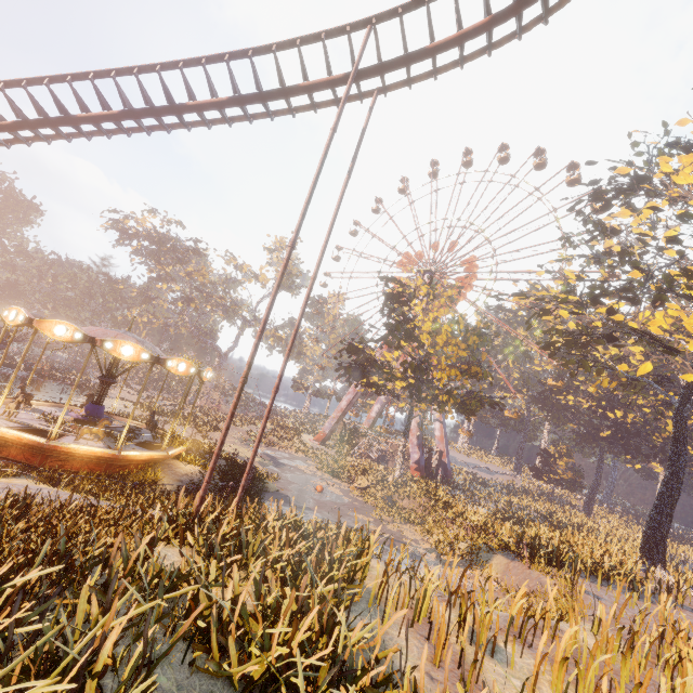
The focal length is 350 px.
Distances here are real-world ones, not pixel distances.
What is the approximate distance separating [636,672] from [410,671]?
4.46 meters

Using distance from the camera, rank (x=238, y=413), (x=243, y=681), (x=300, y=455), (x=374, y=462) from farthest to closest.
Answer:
(x=238, y=413)
(x=374, y=462)
(x=300, y=455)
(x=243, y=681)

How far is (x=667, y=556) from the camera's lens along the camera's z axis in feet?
107

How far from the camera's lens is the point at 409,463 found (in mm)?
41281

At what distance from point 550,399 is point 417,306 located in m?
35.7

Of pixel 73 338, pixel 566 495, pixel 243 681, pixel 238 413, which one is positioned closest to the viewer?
pixel 243 681

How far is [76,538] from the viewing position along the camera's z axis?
6355 millimetres

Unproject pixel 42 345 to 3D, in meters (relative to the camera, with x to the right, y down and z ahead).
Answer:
(-45.20, -0.08, 51.56)

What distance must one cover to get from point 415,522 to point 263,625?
786 inches

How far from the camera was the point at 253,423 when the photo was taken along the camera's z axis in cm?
4334

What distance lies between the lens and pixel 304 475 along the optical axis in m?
26.7

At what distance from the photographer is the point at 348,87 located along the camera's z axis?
10.8 metres

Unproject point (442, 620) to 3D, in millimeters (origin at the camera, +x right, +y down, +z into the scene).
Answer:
(1761, 5044, 6367)

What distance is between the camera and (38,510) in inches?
281

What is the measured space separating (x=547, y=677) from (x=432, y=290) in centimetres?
2732

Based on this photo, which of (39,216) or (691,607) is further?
(39,216)

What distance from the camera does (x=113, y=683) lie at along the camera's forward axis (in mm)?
4039

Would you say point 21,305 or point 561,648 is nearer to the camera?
point 561,648

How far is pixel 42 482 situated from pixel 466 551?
1744 cm

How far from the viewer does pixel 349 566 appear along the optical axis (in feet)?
26.3

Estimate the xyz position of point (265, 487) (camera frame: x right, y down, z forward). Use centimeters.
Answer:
(-457, 800, 1962)

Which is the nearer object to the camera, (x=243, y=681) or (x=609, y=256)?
(x=243, y=681)

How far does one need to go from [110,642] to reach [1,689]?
901mm
